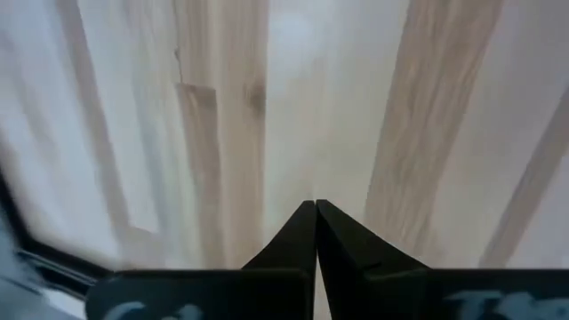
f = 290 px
- Depth order question: does the spot at pixel (554, 44) come after the spot at pixel (479, 132) going away from the camera? Format: JSON
- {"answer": false}
- Find the difference in distance from the camera, the spot at pixel (130, 13) versus the spot at pixel (546, 220). Report lengths in centimetres. Format: JSON
- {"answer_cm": 4.2}
- Is the spot at pixel (84, 161) farther from the camera than the spot at pixel (256, 142), or is it the other way around? Format: JSON
- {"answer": "spot at pixel (84, 161)"}
- distance from camera to the spot at pixel (398, 242) (centimetres)? Format: JSON
- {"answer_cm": 23.1}
- How far from the spot at pixel (84, 161) is the spot at pixel (479, 132) (centimetres)? Format: JSON
- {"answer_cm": 38.4}
